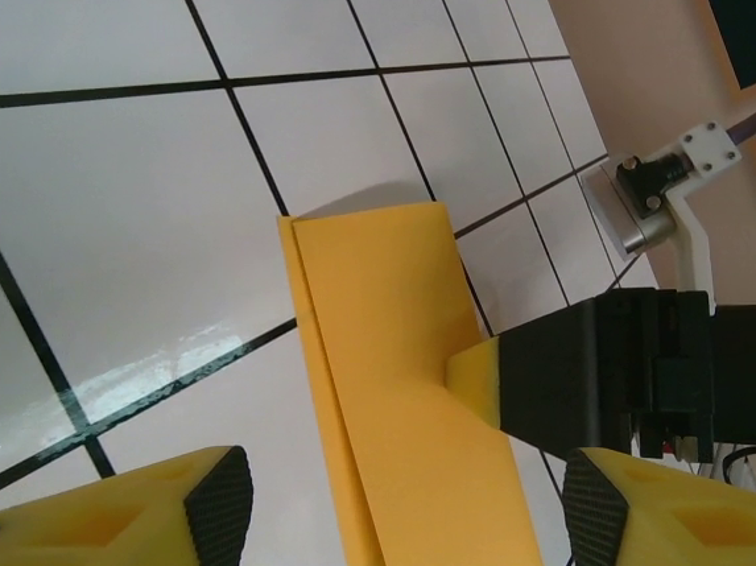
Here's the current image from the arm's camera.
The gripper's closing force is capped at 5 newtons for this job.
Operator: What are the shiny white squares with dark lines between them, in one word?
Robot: Tiles
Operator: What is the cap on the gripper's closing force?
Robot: The closing force is capped at 5 newtons.
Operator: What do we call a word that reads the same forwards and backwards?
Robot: A palindrome
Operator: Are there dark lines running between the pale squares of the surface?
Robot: Yes, dark lines separate the pale squares.
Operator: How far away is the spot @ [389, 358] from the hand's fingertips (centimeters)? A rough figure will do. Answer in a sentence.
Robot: From the fingertips, the distance to the spot @ [389, 358] comes to 14 centimetres.
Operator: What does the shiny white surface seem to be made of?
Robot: Glazed ceramic
